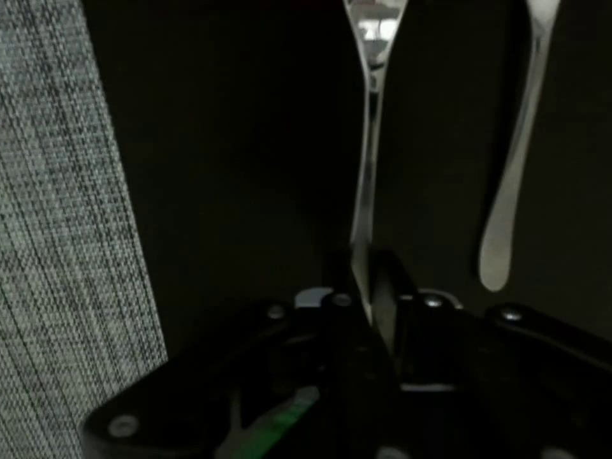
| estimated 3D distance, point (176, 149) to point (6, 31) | 7cm. |
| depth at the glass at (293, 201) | Not visible. |
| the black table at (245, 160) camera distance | 18cm. |
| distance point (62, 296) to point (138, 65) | 11cm. |
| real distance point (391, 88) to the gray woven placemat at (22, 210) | 15cm. |
